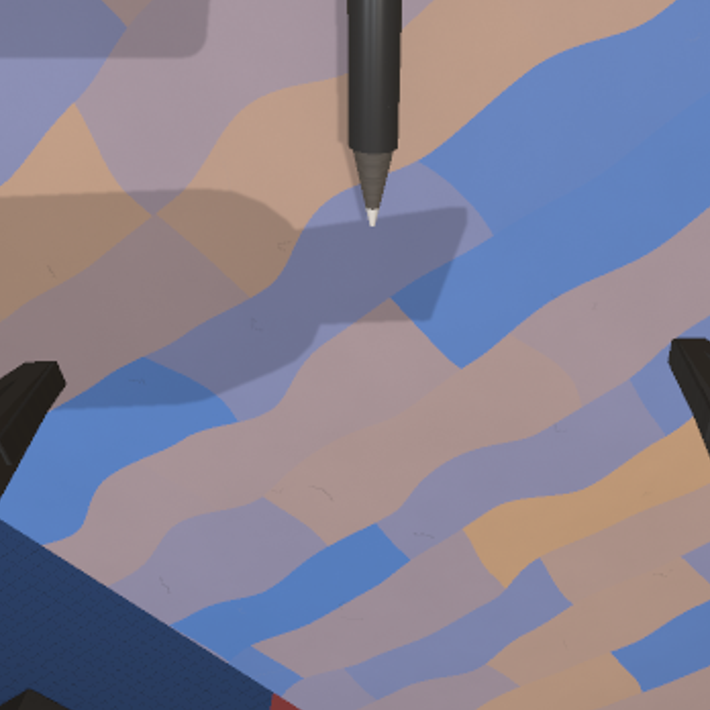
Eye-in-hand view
Query: how much further does the gripper need to advance to be level with pixel [407, 466]
Use millimeters. Reply in plain English.
Result: Approx. 72 millimetres.
Query: Side offset from my fingertips to pixel [407, 466] (millimeters)? Reply in plain English.
Result: Estimate: 3 millimetres right.
